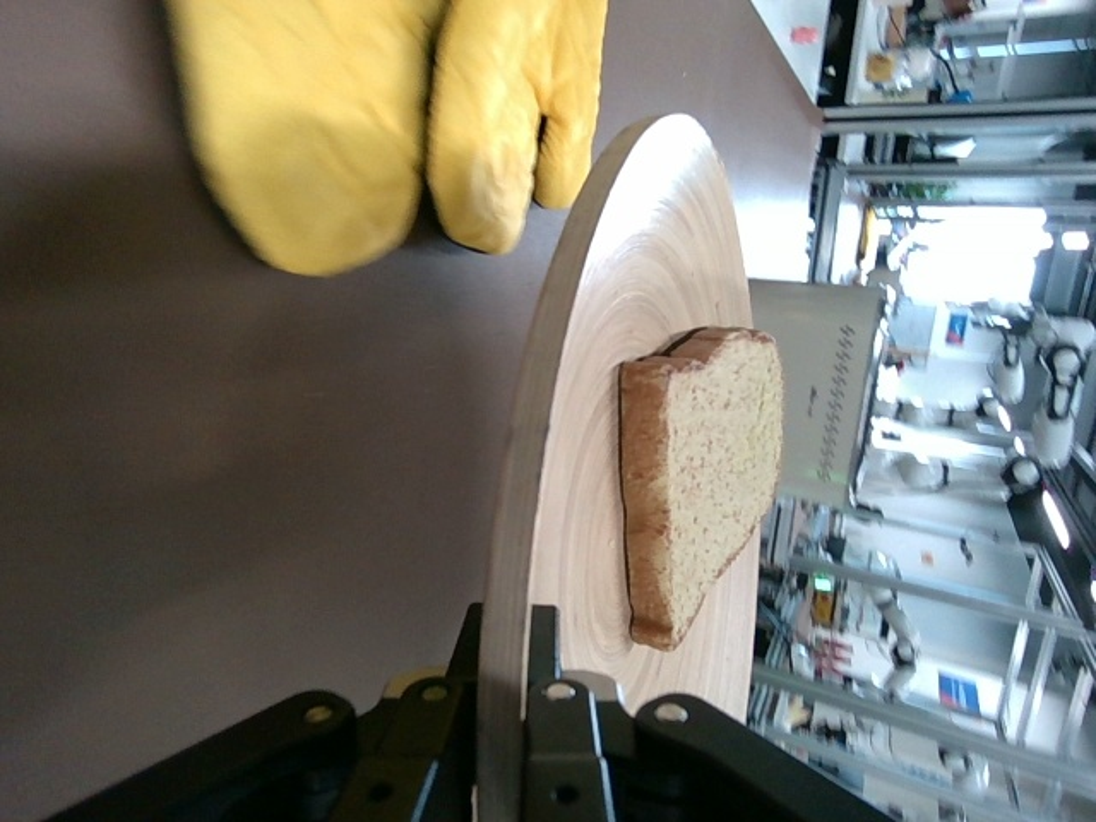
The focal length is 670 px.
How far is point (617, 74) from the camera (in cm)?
42.9
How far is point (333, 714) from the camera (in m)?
0.111
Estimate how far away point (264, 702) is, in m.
0.241
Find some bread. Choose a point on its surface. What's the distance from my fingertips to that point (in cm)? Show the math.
Where the fingertips would meet: pixel (511, 669), depth: about 16.4 cm
Bread: pixel (702, 403), depth: about 24.0 cm
Forward = object depth - fingertip depth = 24.0 - 16.4 = 7.6 cm
Right of the fingertips: about 6.4 cm
Down from the fingertips: about -6.8 cm
Straight-line distance = sqrt(forward^2 + right^2 + down^2) = sqrt(7.6^2 + 6.4^2 + (-6.8)^2) = 12.0 cm
